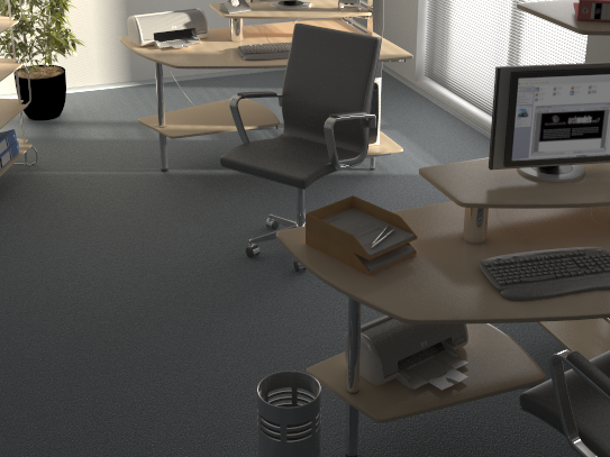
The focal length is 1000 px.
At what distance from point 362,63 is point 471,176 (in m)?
1.34

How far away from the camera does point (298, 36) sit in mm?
4896

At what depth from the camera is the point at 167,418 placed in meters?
3.77

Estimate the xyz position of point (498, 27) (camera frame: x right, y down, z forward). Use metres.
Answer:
(1.23, -1.28, 6.22)

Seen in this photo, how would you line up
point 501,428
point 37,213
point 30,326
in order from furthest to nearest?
point 37,213 > point 30,326 > point 501,428

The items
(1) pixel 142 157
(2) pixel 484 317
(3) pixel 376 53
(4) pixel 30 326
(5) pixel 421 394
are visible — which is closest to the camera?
(2) pixel 484 317

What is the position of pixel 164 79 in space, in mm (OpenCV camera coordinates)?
(-1051, -1121, 7452)

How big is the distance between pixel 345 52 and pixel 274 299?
1.23m

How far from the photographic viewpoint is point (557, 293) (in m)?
3.09

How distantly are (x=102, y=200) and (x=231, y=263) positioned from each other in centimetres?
106

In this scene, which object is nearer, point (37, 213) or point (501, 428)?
point (501, 428)

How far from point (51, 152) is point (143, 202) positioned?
101 cm

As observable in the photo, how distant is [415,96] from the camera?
23.6 feet

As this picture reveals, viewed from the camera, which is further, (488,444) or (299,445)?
(488,444)

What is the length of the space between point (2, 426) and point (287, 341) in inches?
45.8

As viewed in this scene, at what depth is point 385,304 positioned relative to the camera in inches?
120

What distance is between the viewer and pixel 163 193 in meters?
5.61

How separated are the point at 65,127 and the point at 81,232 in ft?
5.34

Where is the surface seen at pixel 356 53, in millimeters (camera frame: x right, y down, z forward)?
(247, -839, 4721)

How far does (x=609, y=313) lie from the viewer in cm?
301

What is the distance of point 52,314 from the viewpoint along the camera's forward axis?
4.44 m

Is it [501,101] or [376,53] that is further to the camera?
[376,53]

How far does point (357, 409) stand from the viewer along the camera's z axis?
3.36 meters
